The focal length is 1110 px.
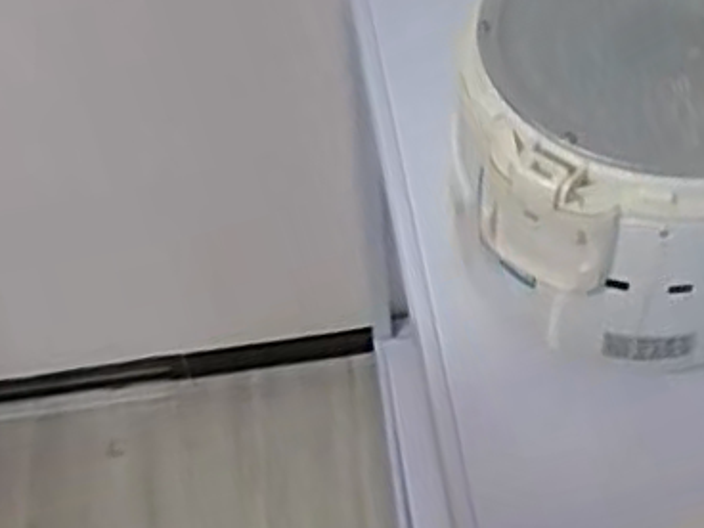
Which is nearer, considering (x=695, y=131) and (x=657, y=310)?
(x=695, y=131)

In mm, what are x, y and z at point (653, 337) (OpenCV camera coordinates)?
(161, 39, 594)

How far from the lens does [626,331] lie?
0.59 m

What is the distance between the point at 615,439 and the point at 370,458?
1.03m

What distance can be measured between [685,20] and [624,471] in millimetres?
270

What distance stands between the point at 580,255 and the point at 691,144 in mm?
74

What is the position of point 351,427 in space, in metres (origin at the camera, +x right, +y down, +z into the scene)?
(-0.002, 0.246, 1.678)

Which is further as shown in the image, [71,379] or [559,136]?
[71,379]

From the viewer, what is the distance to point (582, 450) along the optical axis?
2.221 ft

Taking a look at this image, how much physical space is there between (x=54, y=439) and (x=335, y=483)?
0.45 meters

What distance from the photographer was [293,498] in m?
1.71

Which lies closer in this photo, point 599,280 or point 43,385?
point 599,280

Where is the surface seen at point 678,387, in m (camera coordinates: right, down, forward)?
(0.191, 0.072, 0.654)

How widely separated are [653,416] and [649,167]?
0.21 meters

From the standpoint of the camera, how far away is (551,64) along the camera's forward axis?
54.6 cm

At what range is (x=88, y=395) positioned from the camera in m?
1.83

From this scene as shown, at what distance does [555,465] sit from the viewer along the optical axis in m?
0.68

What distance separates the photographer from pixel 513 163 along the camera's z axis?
20.55 inches

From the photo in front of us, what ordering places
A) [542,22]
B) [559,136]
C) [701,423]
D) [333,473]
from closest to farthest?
[559,136] < [542,22] < [701,423] < [333,473]

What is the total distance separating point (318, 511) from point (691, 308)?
1.20 meters

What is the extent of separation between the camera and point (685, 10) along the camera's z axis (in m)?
0.57

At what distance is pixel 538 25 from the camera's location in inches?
22.27

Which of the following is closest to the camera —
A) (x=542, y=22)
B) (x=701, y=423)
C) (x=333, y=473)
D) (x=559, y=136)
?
(x=559, y=136)
